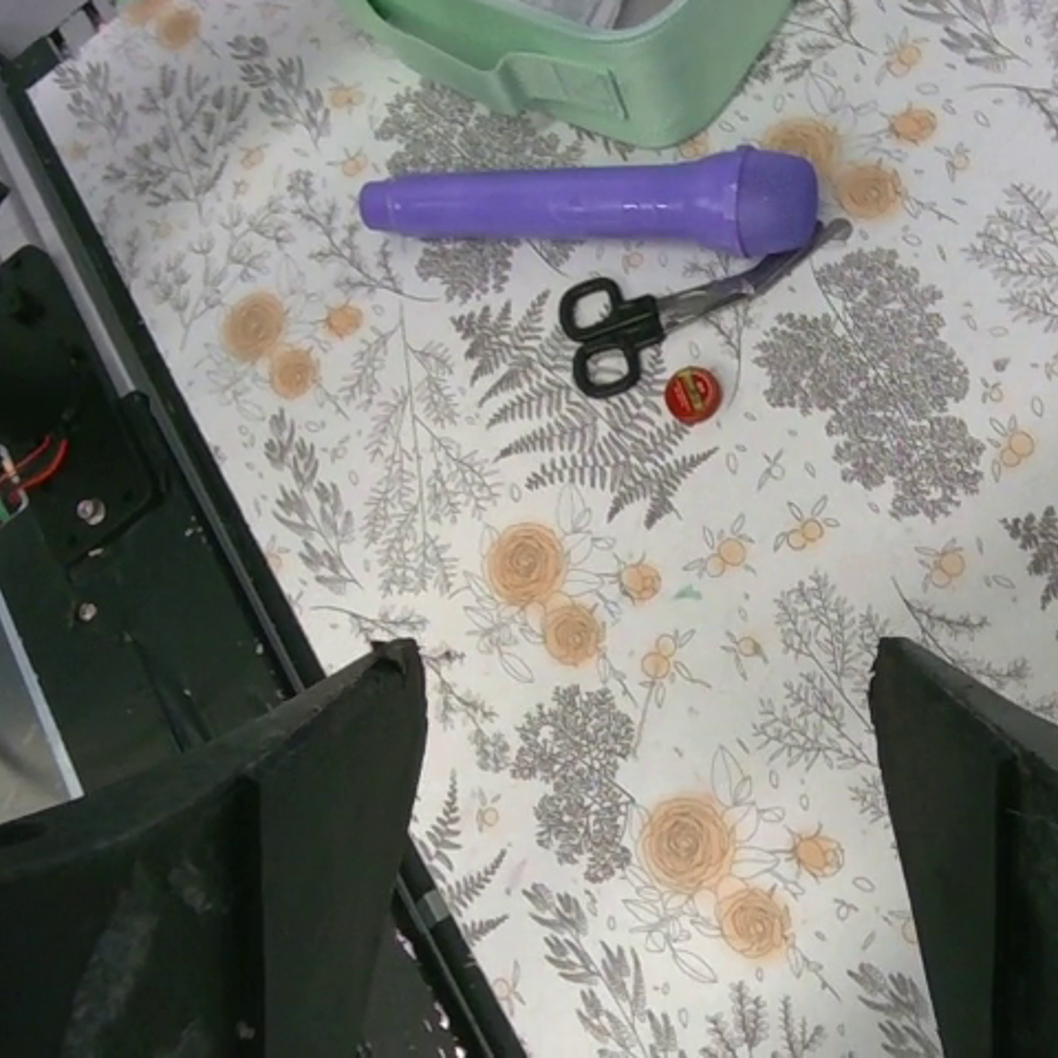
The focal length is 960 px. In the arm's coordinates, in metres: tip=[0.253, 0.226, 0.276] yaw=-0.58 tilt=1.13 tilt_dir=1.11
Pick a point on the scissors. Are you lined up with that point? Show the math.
Scissors: pixel (633, 325)
Spot straight below the gripper: (814, 728)
Offset right in the picture: about -0.077 m
Offset up in the picture: about 0.191 m
Picture right, in the arm's axes = (cos(yaw), sin(yaw)) = (cos(-0.58), sin(-0.58)) = (0.836, -0.548)
Picture up, in the arm's axes = (-sin(yaw), cos(yaw)) = (0.548, 0.836)
Move = offset right * picture right + offset up * picture up = -0.077 * (0.836, -0.548) + 0.191 * (0.548, 0.836) = (0.040, 0.202) m
Goal = tip + move = (0.253, 0.226) + (0.040, 0.202) = (0.293, 0.428) m
Distance to move = sqrt(0.040^2 + 0.202^2) = 0.206 m
Lined up (within 0.02 m)? 0.206 >= 0.02, so no
